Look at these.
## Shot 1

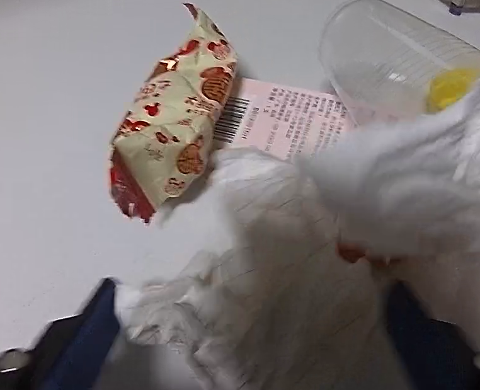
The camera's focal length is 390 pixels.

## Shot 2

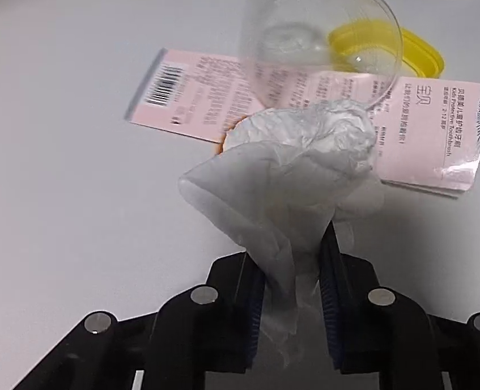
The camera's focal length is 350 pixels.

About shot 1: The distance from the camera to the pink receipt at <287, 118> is 17.8 cm.
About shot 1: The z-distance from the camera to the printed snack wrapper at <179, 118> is 15.3 cm.
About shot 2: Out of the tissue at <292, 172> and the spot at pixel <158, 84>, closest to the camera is the tissue at <292, 172>.
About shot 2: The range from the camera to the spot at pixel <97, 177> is 16.8 cm.
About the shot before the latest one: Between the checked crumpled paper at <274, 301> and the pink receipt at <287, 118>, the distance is 8.9 cm.
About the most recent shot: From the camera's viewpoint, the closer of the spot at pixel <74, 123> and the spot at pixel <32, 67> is the spot at pixel <74, 123>.
